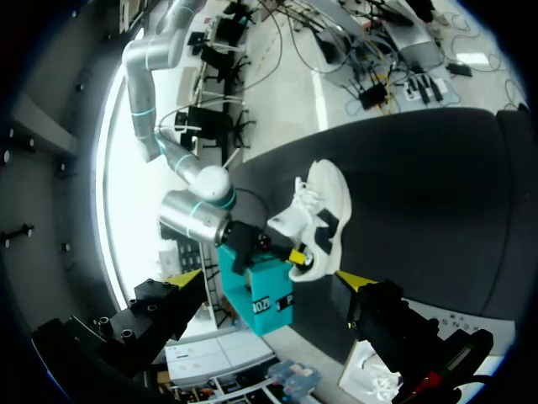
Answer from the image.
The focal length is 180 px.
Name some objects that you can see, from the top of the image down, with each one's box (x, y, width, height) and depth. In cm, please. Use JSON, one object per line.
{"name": "black office chair", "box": [201, 45, 50, 39], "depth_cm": 230.3}
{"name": "black office chair", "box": [187, 107, 69, 41], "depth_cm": 214.4}
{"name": "teal box", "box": [218, 246, 75, 90], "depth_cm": 51.9}

